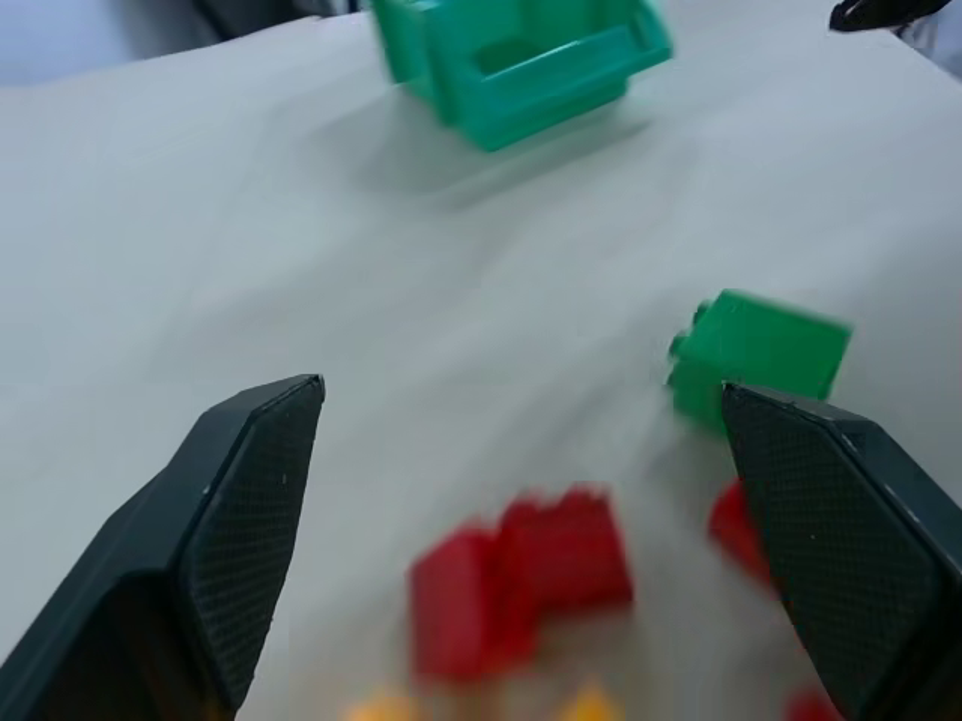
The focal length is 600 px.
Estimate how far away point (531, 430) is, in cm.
19.2
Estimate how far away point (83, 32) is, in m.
0.837
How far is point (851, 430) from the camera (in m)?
0.074
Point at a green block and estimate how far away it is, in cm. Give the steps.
Pixel: (746, 338)
Edge pixels: (672, 344), (828, 391)
Size in the image = √((828 − 672)² + (391 − 344)²) = 163 px
Actual size ≈ 4.5 cm
Depth = focal length × actual size ÷ size in the image = 600 × 4.5 ÷ 163 = 16.6 cm
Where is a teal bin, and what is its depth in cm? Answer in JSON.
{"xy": [538, 71], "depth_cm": 30.6}
